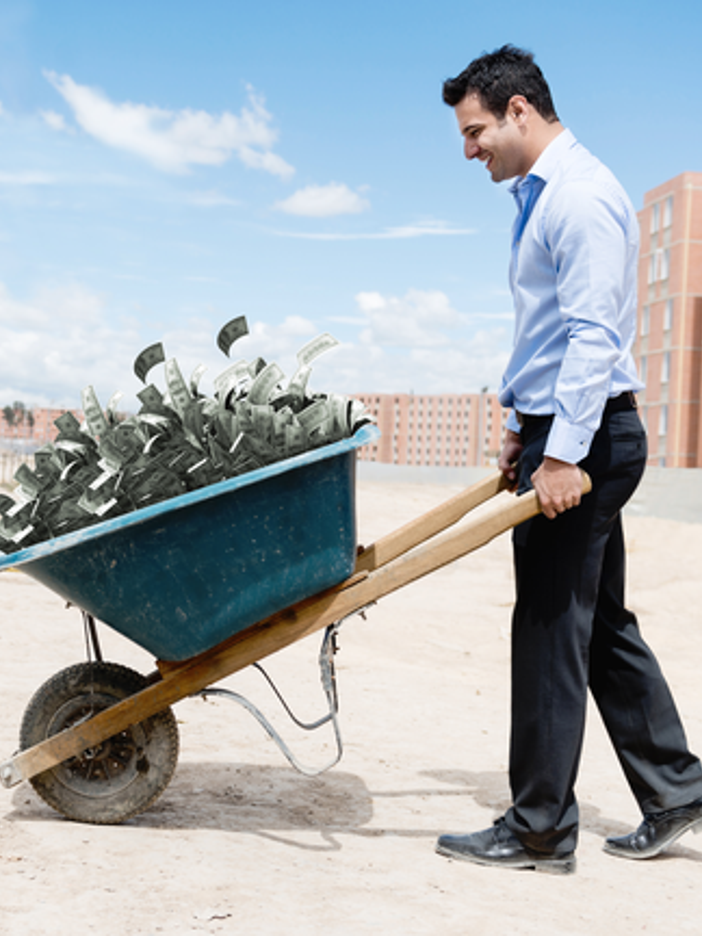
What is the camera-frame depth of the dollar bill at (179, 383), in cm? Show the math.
Edge pixels: (165, 363), (187, 409)
Actual size parallel to the image plane ≈ 13.1 cm
Size in pixels = √((187 - 165)² + (409 - 363)²) = 51 px
Focal length ≈ 1120 px
Depth = focal length × actual size / size in pixels = 1120 × 13.1 / 51 = 287.7 cm
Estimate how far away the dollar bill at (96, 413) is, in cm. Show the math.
Edge pixels: (82, 390), (101, 435)
Actual size parallel to the image plane ≈ 12.7 cm
Size in pixels = √((101 - 82)² + (435 - 390)²) = 49 px
Depth = focal length × actual size / size in pixels = 1120 × 12.7 / 49 = 290.3 cm
